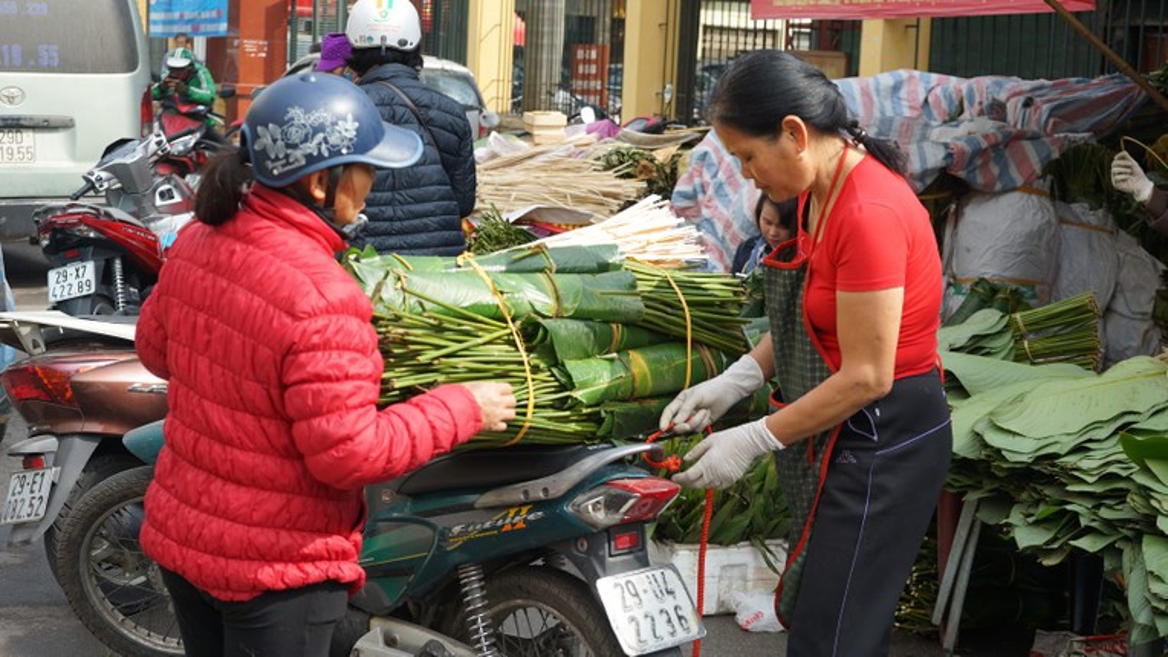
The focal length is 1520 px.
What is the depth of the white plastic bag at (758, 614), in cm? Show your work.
Opposite edges: (734, 618), (778, 618)
Physical size ≈ 14.2 cm
Apparent size = 778 - 734 = 44 px
Depth = focal length * physical size / apparent size = 1520 * 14.2 / 44 = 490.5 cm
